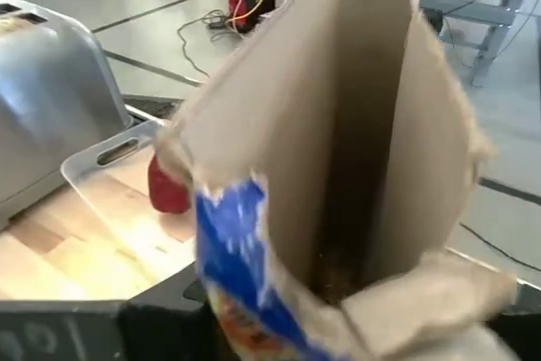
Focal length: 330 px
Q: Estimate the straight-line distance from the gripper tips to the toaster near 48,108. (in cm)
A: 44.1 centimetres.
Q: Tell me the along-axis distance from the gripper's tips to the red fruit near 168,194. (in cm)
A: 27.0 centimetres.
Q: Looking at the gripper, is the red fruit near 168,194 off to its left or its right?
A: Left.
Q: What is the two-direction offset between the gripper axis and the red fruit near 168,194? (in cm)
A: 16.9 centimetres to the left / 9.6 centimetres down.
